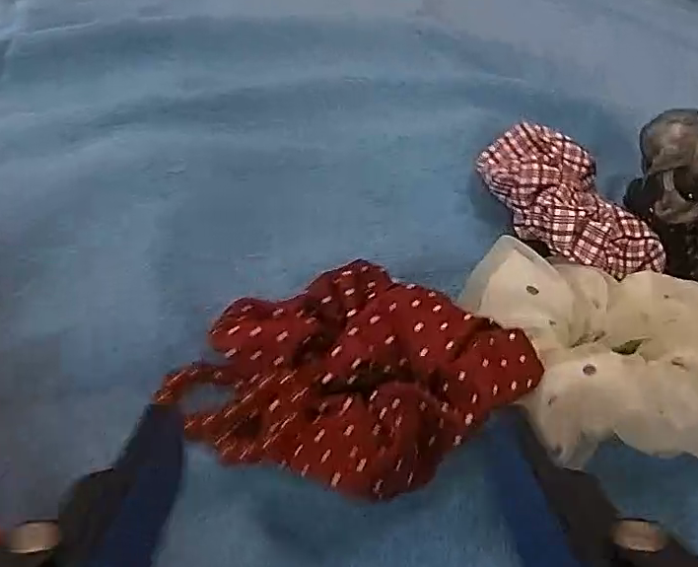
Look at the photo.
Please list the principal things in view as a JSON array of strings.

["red scrunchie with white marks", "red and white checked scrunchie", "cream scrunchie with dots", "dark grey and black object", "blue cloth", "gripper fingers"]

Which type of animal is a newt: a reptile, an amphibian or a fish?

An amphibian

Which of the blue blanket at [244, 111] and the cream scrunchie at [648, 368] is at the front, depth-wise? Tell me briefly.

the cream scrunchie

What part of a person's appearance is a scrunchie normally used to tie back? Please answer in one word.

Hair

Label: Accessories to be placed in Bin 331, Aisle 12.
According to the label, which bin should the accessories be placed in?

Bin 331

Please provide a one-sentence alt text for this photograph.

Several fabric scrunchies lie on a blue cloth in front of a gripper.

